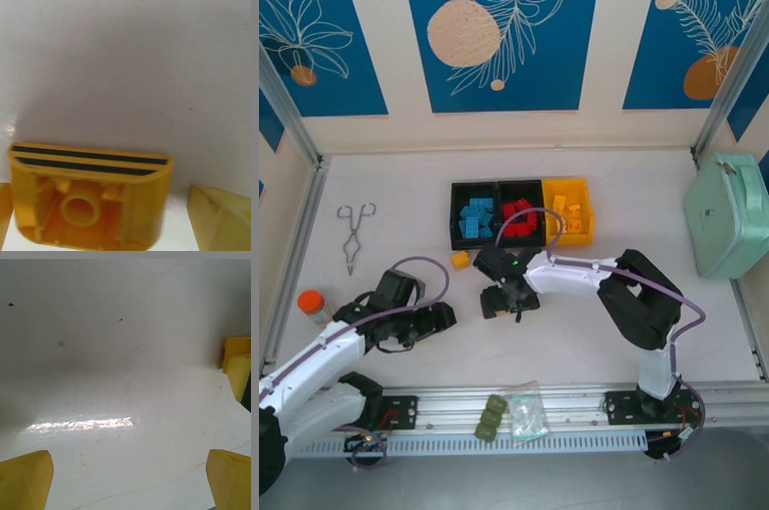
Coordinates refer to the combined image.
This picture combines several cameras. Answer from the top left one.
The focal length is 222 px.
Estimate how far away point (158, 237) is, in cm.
8.2
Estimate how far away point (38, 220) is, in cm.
7.9
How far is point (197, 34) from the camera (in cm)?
7.3
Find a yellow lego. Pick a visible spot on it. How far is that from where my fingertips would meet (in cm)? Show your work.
Where the fingertips would meet: pixel (100, 194), depth ≈ 9.4 cm
Yellow lego: pixel (87, 197), depth ≈ 7.4 cm
Forward = object depth - fingertip depth = 7.4 - 9.4 = -2.0 cm
Right of the fingertips ≈ -0.5 cm
Down from the fingertips ≈ -0.6 cm
Distance = √(forward² + right² + down²) = √((-2.0)² + (-0.5)² + (-0.6)²) = 2.1 cm
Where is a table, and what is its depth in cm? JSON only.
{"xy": [87, 48], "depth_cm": 8.0}
